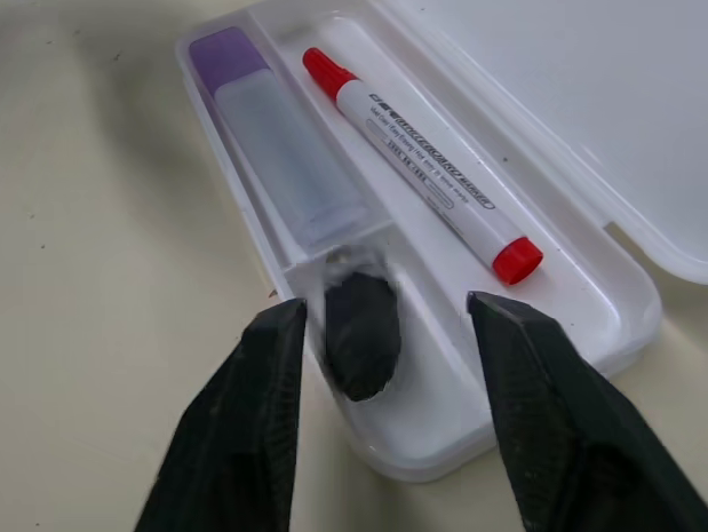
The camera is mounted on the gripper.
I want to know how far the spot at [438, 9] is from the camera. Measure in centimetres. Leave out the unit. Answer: 19.9
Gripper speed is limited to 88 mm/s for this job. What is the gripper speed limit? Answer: 88 mm/s
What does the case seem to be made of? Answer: Smooth plastic
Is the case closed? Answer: No, the case is open.
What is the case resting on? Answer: It is resting on a pale, cream-coloured surface with small dark specks.
